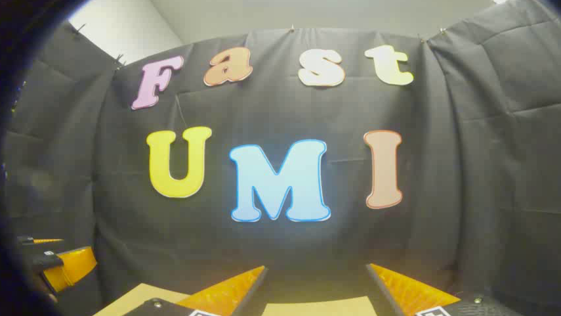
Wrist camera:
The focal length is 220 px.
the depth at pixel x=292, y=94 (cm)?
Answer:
~71.6 centimetres.
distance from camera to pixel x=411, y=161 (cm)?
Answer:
~64.7 centimetres.
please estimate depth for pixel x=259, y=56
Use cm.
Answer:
~76.7 centimetres.
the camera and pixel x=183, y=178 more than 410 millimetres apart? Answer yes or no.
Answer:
Yes.
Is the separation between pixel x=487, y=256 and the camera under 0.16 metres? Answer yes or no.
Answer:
No.
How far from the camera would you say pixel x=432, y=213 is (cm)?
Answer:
~58.9 centimetres.
